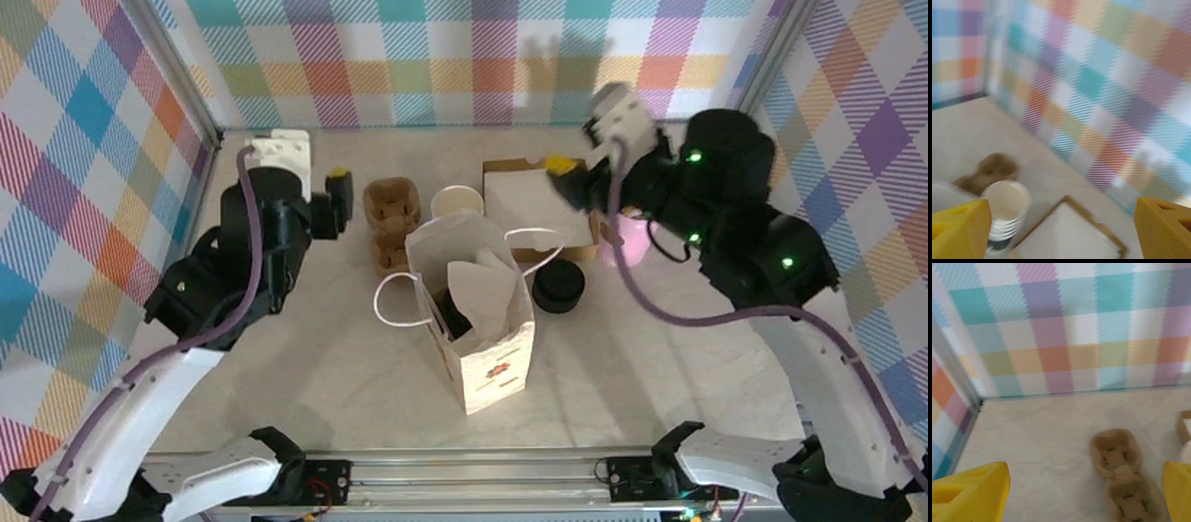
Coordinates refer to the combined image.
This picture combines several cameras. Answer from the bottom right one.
If the end effector should aim straight at the brown cup carrier at (1122, 473), what in-plane move is needed (centimetres)?
Answer:
right by 7.7 centimetres / down by 25.8 centimetres
How far must the jaws travel forward to reach the level of the brown cup carrier at (1122, 473) (centimetres)?
Answer:
~24.2 centimetres
